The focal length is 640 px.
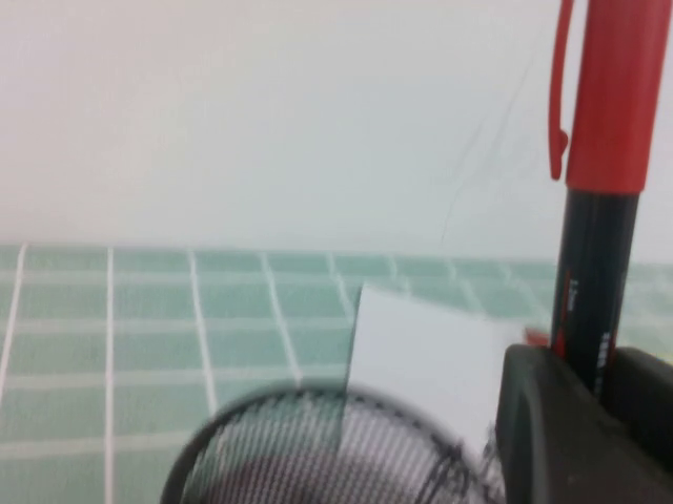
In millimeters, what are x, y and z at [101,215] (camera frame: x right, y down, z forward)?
(-163, -32, 457)

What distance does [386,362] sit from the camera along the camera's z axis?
0.411 m

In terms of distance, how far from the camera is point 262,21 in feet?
1.362

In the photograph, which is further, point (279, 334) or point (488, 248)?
point (488, 248)

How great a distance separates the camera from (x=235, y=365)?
38.0cm

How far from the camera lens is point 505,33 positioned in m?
0.466

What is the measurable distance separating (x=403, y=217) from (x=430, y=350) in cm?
13.5

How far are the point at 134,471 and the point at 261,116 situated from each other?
0.256 meters

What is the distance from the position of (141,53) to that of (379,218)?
0.221 meters

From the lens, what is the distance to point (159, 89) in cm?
42.1

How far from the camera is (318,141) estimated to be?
47.2 centimetres

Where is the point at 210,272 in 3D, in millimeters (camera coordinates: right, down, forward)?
(-87, 9, 466)

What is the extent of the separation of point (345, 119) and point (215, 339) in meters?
0.188

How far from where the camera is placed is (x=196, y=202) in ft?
1.546

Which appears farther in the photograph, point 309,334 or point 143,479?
point 309,334

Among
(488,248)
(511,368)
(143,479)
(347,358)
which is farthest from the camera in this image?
(488,248)

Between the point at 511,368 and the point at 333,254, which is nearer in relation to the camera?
the point at 511,368

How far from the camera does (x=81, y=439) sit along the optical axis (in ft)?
1.002

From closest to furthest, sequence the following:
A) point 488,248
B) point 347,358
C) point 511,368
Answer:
point 511,368 < point 347,358 < point 488,248

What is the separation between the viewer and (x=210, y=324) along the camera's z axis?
410 millimetres

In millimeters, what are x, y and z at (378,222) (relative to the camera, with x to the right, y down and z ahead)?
(40, -32, 526)

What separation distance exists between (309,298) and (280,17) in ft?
0.631

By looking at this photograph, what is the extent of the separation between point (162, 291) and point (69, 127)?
0.122 metres
